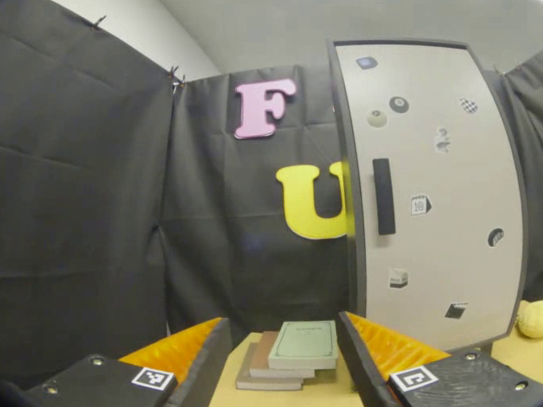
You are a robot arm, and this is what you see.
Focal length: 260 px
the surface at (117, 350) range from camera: 68 cm
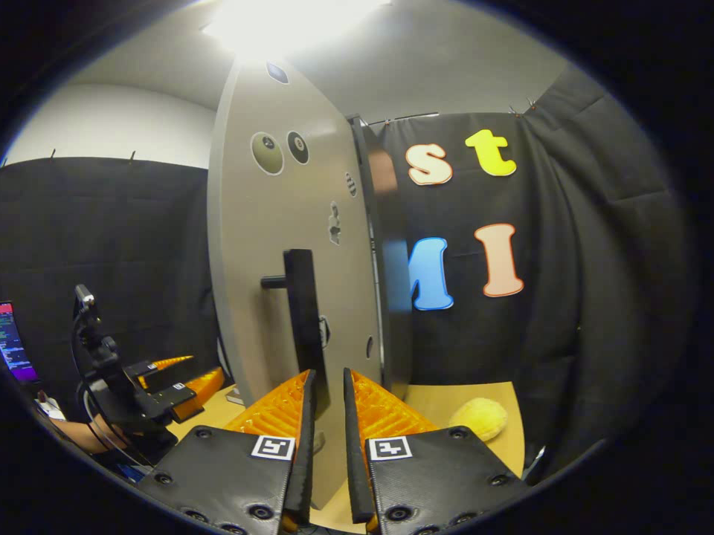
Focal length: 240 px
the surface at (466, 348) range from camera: 79 cm
